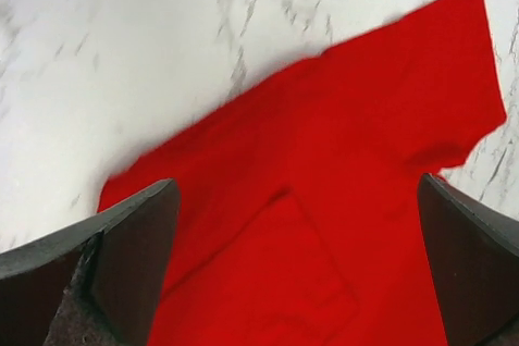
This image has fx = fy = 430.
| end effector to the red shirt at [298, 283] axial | 5.8 centimetres |
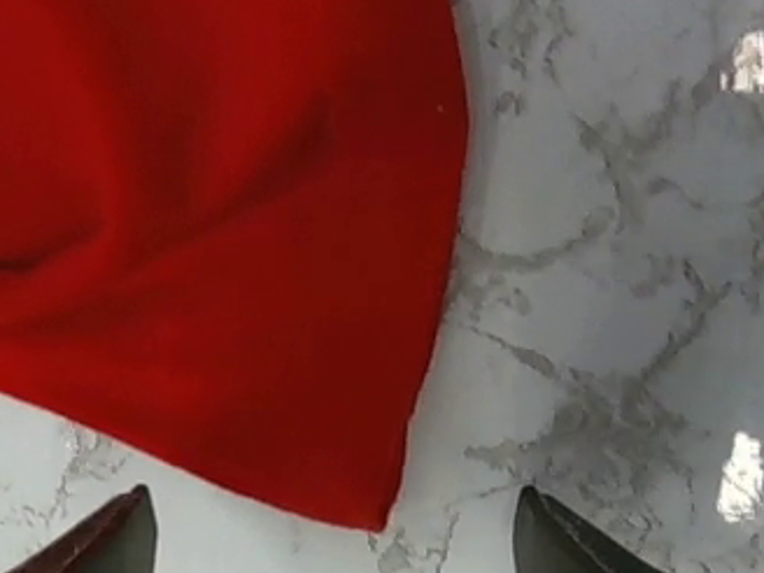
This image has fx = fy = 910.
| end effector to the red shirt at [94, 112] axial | 4.1 centimetres |
